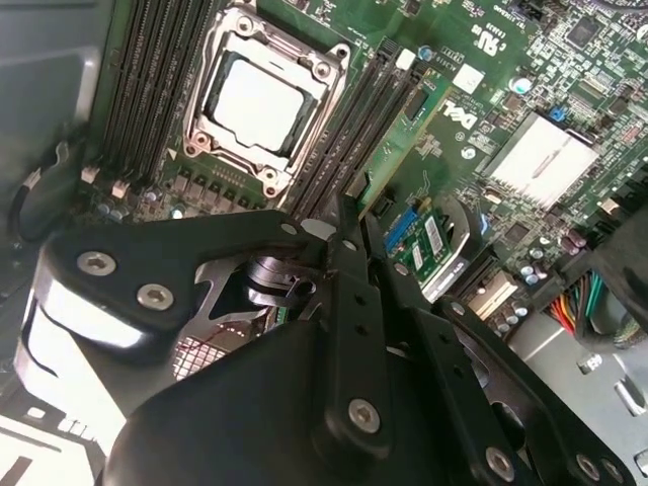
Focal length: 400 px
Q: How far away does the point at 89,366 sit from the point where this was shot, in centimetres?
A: 6.8
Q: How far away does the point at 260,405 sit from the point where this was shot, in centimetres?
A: 6.7
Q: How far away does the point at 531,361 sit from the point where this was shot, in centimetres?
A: 27.8
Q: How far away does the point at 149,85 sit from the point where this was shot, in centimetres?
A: 23.3
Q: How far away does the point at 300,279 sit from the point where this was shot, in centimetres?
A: 11.8
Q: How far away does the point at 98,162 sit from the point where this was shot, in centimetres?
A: 25.4
